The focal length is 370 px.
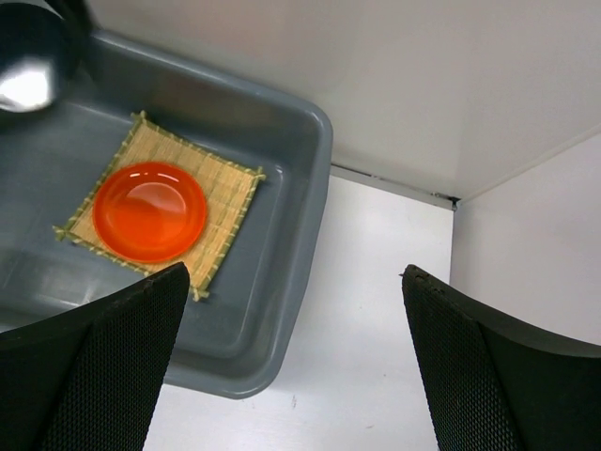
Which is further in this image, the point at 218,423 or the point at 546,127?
the point at 218,423

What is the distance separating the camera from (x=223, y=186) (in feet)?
1.894

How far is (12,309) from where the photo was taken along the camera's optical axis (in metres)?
0.465

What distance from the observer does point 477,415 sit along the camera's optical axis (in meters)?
0.081

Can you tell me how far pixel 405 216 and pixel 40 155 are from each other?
0.581 metres

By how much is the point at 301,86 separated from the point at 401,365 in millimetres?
442

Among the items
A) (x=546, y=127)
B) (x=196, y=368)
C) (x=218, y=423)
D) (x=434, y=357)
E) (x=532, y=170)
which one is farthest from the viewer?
(x=532, y=170)

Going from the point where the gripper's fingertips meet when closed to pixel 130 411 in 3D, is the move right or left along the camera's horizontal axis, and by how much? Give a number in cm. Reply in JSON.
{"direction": "left", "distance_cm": 4.4}

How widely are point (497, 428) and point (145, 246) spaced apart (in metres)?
0.519

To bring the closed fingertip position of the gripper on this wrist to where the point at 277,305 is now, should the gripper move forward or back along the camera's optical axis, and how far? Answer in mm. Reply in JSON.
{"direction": "forward", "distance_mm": 274}

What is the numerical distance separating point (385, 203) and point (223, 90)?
12.89 inches

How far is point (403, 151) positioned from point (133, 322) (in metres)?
0.538

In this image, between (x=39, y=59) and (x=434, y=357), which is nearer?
(x=434, y=357)

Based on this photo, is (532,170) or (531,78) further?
(532,170)

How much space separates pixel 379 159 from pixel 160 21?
374mm

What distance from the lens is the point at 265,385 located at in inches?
15.27

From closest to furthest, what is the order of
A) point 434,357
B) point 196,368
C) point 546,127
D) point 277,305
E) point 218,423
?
point 434,357
point 196,368
point 277,305
point 546,127
point 218,423

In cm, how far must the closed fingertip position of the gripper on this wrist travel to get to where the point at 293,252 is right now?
29.0

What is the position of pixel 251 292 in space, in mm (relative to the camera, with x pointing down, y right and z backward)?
(103, -85, -546)

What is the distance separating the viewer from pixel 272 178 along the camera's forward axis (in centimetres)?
60.4

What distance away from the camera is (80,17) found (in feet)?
1.463

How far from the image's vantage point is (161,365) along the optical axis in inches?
4.89

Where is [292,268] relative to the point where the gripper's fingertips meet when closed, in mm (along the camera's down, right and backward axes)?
(33, -13, -280)

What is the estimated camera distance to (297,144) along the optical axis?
0.544 m

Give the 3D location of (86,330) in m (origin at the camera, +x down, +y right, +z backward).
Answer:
(0.024, -0.050, -0.083)

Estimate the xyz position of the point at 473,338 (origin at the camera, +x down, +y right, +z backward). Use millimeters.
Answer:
(26, 38, -83)

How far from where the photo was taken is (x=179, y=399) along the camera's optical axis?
1.619ft
